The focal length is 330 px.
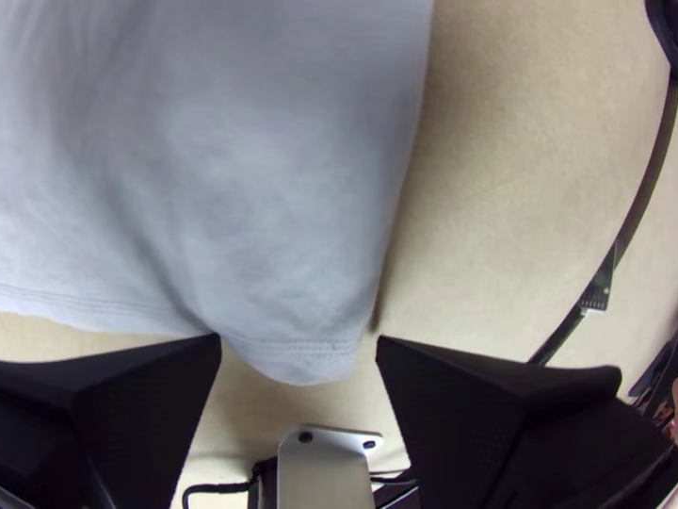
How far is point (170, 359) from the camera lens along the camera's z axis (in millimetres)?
71

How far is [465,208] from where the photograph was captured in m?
0.10

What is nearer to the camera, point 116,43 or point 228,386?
point 116,43

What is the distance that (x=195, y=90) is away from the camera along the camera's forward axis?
0.07m

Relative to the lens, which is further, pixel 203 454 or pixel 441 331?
pixel 203 454

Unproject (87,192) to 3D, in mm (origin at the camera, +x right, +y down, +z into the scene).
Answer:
(-78, -20, 78)

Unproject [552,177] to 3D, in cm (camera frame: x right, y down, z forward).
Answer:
(7.9, -2.8, 9.8)

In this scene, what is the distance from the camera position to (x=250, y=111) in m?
0.08

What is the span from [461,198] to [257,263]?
67mm

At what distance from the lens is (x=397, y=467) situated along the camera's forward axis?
0.19 metres

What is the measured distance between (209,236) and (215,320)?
32 mm

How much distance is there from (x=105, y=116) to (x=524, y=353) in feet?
0.67

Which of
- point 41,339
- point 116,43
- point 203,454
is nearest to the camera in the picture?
point 116,43

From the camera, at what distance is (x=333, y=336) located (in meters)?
0.12

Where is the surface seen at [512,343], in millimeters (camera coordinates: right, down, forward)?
(86, 43, 139)

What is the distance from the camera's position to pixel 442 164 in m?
0.09

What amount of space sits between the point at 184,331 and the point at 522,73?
0.482 ft

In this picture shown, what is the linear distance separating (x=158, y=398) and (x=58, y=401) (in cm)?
3.3

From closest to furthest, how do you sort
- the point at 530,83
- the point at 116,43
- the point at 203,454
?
the point at 116,43 → the point at 530,83 → the point at 203,454

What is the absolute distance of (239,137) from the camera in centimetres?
7.9

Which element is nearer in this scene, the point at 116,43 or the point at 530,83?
the point at 116,43

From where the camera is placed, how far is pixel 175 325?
0.350 feet

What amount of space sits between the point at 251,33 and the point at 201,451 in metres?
0.21
